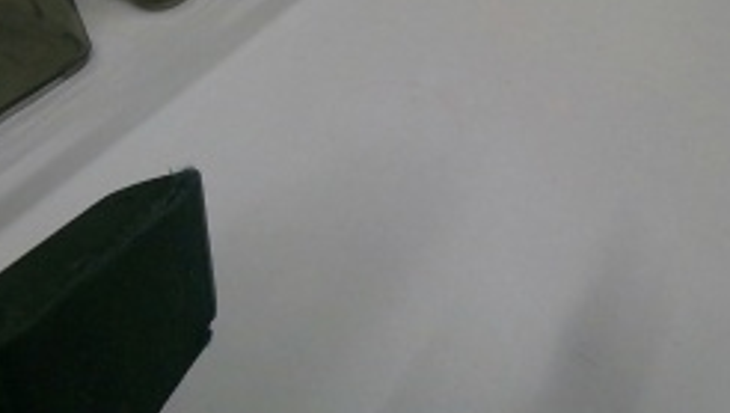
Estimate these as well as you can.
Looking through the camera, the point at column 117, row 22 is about 22.4 centimetres away.
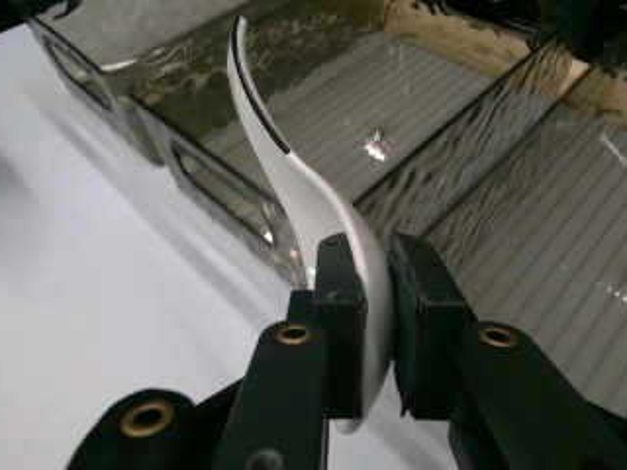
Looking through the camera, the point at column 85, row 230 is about 28.0 centimetres away.
